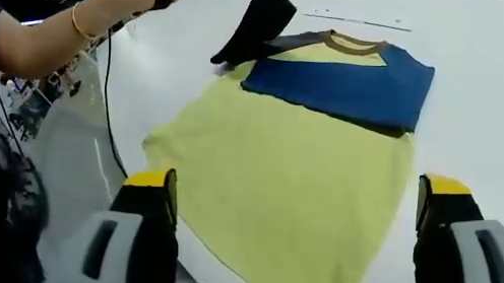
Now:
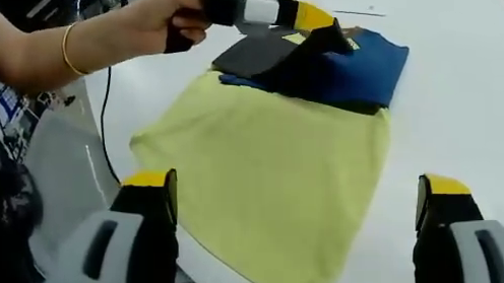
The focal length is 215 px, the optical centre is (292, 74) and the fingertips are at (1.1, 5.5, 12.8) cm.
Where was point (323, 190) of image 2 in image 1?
[343, 208]
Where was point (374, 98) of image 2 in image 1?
[400, 120]
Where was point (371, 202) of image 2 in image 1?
[392, 224]
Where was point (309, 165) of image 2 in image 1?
[329, 182]
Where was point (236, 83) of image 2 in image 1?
[258, 91]
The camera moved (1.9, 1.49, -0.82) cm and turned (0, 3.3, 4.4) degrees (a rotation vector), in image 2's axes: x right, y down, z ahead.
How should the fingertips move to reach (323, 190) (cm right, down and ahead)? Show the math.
Match in image 1: (343, 208)
Lens distortion: too large to triangulate
Depth by eye ≈ 19.1 cm
Right of the camera ≈ 3.1 cm
Down from the camera ≈ 11.6 cm
From the fingertips = (right, down, depth) - fingertips = (3.1, 11.6, 19.1) - (1.1, 5.5, 12.8) = (2.0, 6.1, 6.3) cm
Between the fingers? no
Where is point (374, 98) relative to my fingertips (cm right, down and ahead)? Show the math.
Match in image 1: (400, 120)
Lens distortion: too large to triangulate
Depth by eye ≈ 26.1 cm
Right of the camera ≈ 10.5 cm
Down from the camera ≈ 3.2 cm
From the fingertips = (right, down, depth) - fingertips = (10.5, 3.2, 26.1) - (1.1, 5.5, 12.8) = (9.4, -2.3, 13.3) cm
Between the fingers? no
